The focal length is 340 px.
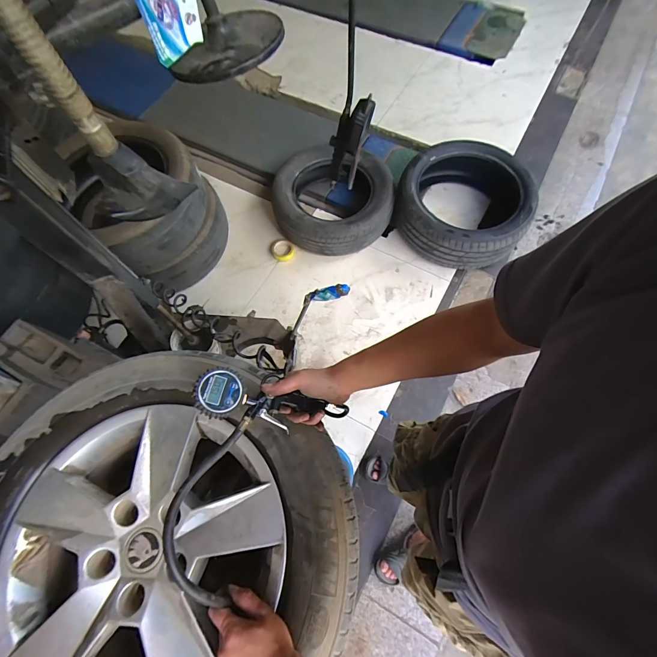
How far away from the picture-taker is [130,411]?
1.814 ft

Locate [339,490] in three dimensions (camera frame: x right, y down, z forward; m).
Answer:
(0.015, 0.239, 0.498)

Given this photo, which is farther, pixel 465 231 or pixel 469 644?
pixel 465 231

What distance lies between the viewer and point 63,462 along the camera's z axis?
52.7 centimetres

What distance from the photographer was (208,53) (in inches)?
25.08

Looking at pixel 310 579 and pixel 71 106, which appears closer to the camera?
pixel 71 106

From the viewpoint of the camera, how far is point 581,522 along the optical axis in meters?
0.212

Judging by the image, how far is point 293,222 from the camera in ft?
4.943

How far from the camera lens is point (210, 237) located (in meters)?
1.467

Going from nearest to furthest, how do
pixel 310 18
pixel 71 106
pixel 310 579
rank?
pixel 71 106
pixel 310 579
pixel 310 18

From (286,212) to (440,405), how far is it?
3.484 ft

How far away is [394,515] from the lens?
1.191 m

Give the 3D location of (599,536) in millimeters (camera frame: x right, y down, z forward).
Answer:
(160, 123, 201)

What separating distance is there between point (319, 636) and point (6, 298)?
4.684ft

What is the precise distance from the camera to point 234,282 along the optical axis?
1553 mm

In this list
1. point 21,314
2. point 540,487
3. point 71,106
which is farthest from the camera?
point 21,314

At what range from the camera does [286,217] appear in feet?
5.039

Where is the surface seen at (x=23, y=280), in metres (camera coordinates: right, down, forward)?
(-1.061, -0.166, 1.179)

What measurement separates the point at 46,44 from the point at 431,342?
1.692ft

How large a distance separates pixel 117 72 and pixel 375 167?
4.628ft

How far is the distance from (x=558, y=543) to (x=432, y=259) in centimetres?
146.2

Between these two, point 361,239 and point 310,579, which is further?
point 361,239

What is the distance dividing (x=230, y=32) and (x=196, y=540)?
2.863ft
